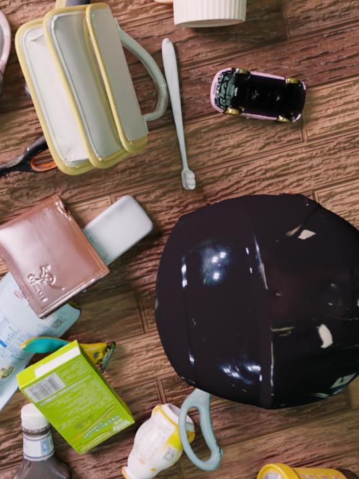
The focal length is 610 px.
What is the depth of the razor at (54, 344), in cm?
74.6
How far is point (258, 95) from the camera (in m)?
0.70
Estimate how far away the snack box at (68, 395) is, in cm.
75.4
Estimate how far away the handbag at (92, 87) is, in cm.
65.4
